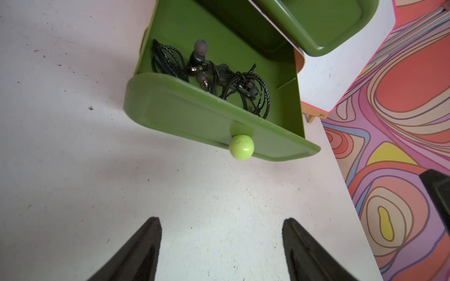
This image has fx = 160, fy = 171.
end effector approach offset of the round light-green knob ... 6 centimeters
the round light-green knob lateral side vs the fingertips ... right
